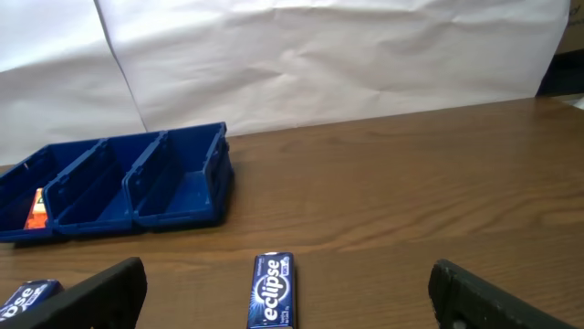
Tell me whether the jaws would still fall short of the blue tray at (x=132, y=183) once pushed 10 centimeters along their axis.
Yes.

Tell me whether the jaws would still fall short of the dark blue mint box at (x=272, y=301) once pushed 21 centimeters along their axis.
No.

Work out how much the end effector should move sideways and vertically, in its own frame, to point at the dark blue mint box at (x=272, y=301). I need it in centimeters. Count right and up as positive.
(-1.8, -14.9)

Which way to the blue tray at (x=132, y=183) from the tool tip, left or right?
left

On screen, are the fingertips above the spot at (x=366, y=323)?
Yes.

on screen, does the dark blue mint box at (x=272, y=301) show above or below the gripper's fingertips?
Below.

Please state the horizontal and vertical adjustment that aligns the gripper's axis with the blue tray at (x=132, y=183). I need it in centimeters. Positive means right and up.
(-19.4, -11.3)

